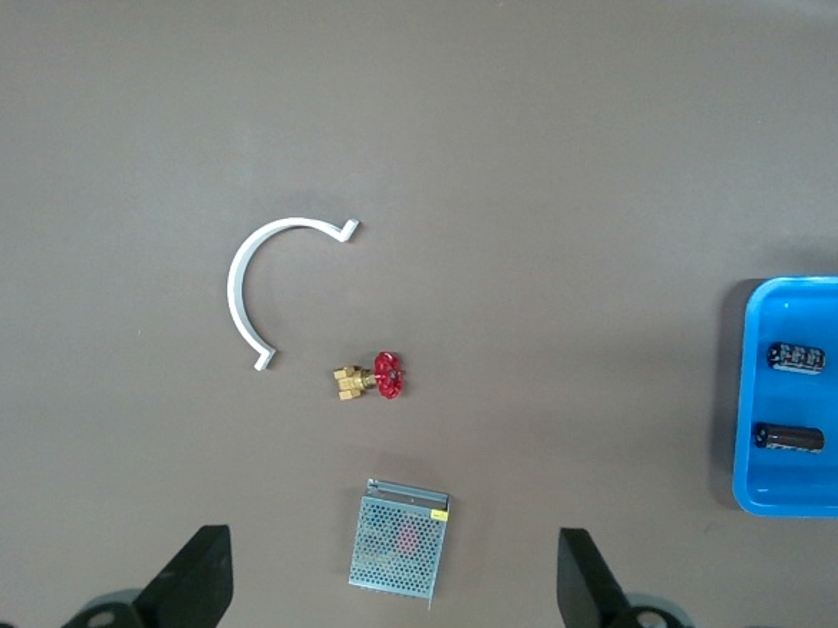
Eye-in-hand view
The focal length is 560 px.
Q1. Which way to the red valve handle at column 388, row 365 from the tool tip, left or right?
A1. The answer is left.

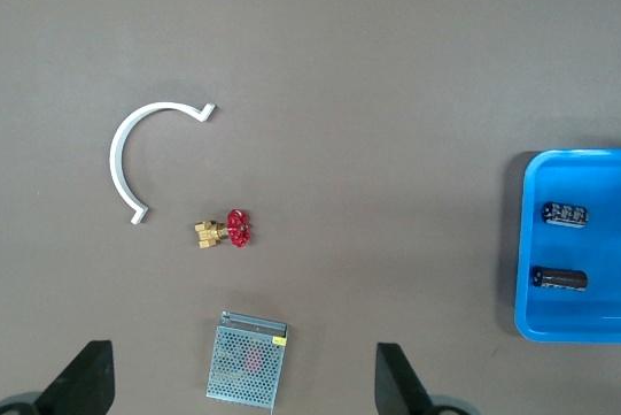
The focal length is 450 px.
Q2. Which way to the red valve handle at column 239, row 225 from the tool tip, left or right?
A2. The answer is left.

